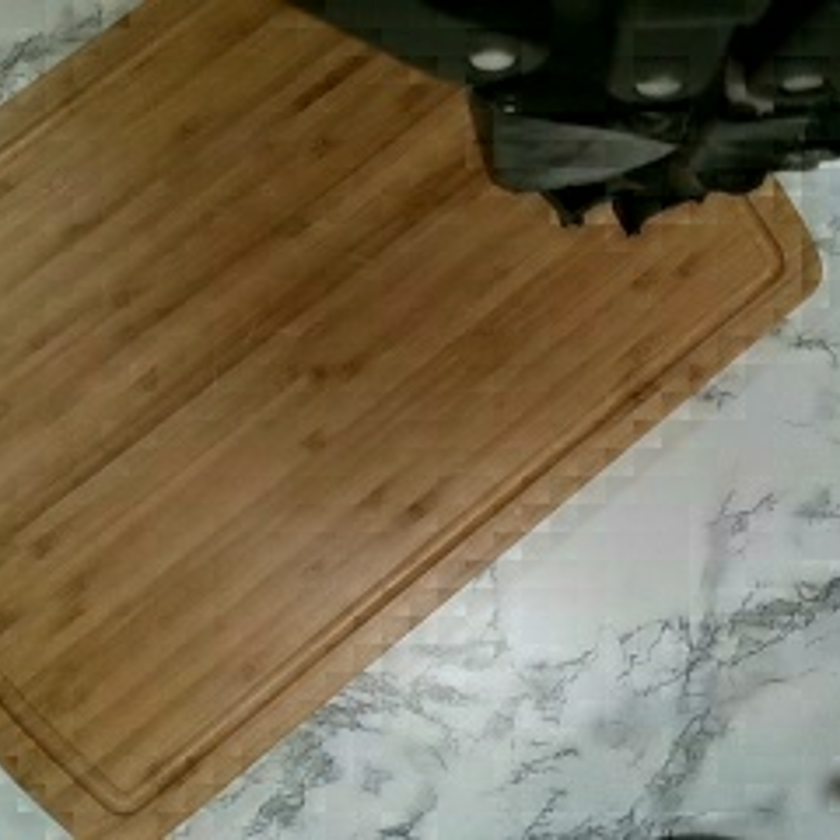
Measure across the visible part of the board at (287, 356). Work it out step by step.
Actual size ≈ 29.1 cm
Edges: (53, 75), (470, 575)
Size in pixels = √((470 − 53)² + (575 − 75)²) = 651 px
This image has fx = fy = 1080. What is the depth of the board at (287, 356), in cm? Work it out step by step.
Depth = focal length × actual size ÷ size in pixels = 1080 × 29.1 ÷ 651 = 48.3 cm
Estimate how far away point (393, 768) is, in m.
0.458
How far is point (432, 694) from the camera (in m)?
0.463
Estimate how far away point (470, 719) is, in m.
0.462
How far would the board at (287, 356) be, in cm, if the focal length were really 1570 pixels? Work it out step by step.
Depth = focal length × actual size ÷ size in pixels = 1570 × 29.1 ÷ 651 = 70.2 cm
